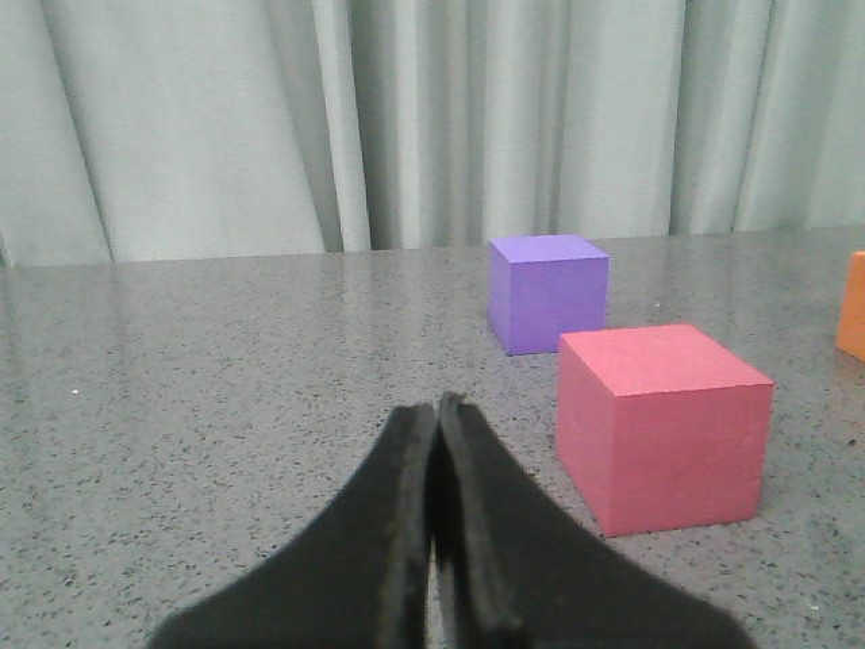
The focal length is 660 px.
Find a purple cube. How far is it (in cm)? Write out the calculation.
Pixel: (548, 280)
Edge pixels: (489, 294), (606, 294)
Size in the image = 606 - 489 = 117 px
Real size ~ 7.5 cm
Depth = focal length * real size / size in the image = 660 * 7.5 / 117 = 42.3 cm
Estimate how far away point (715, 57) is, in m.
0.644
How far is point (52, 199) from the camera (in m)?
0.599
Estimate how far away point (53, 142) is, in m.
0.582
